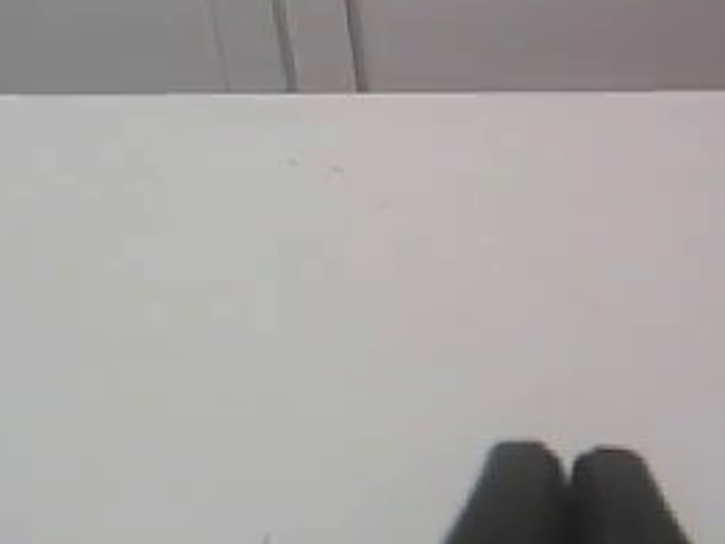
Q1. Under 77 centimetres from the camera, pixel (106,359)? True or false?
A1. True

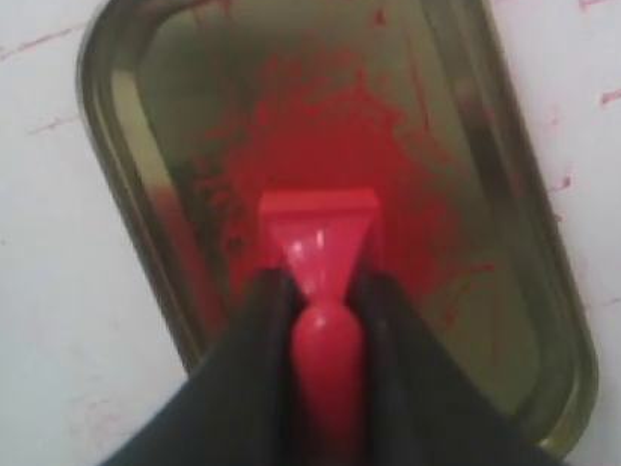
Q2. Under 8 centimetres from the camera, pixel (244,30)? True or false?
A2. False

